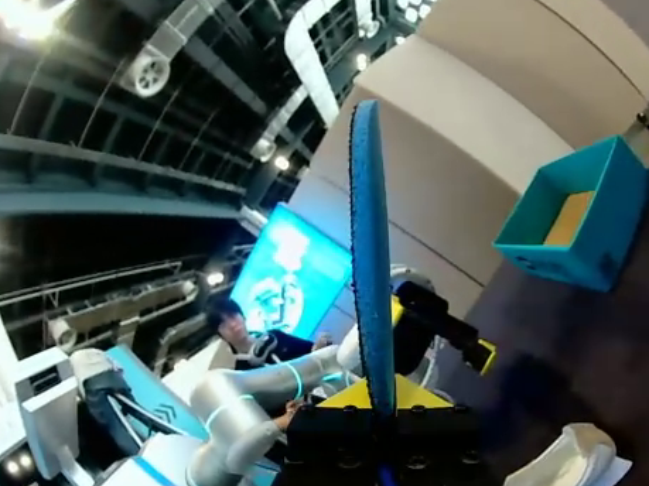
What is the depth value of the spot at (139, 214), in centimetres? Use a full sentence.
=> The spot at (139, 214) is at a depth of 418.3 cm.
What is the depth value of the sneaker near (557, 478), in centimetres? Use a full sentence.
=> The sneaker near (557, 478) is at a depth of 20.5 cm.
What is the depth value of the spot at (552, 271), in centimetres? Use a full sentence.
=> The spot at (552, 271) is at a depth of 51.5 cm.
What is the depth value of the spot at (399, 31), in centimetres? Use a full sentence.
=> The spot at (399, 31) is at a depth of 503.0 cm.
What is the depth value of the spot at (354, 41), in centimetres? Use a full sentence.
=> The spot at (354, 41) is at a depth of 546.9 cm.
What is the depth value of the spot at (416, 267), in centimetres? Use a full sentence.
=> The spot at (416, 267) is at a depth of 205.3 cm.
